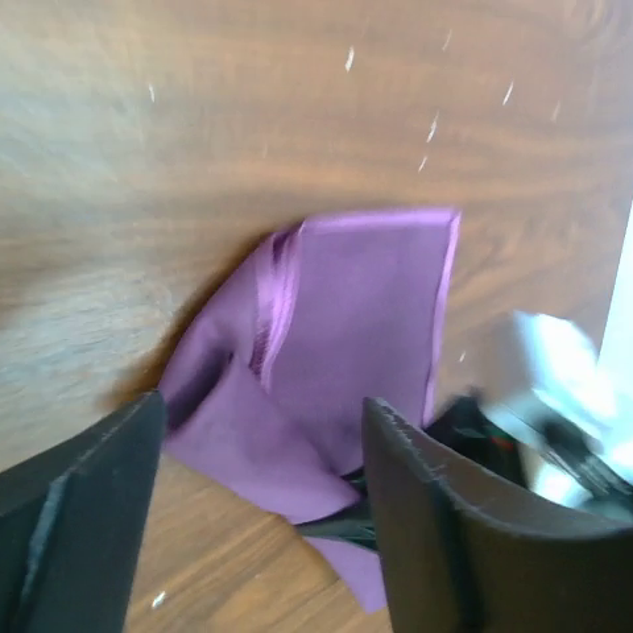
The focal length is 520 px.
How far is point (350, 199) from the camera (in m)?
0.275
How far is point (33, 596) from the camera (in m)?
0.074
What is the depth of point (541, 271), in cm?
47.1
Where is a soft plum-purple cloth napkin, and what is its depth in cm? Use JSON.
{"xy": [326, 322], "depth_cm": 28.6}
